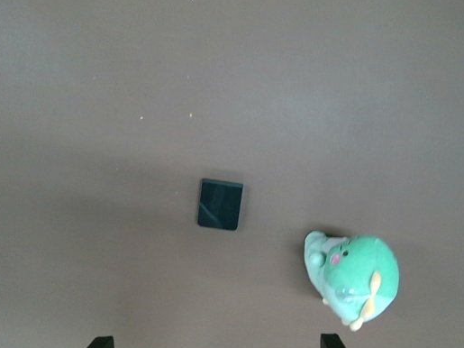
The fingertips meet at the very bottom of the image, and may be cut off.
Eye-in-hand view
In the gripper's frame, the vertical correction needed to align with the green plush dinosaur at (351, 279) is 6.1 cm down.
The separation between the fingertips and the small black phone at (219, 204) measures 44.9 cm.
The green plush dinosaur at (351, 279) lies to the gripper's right.
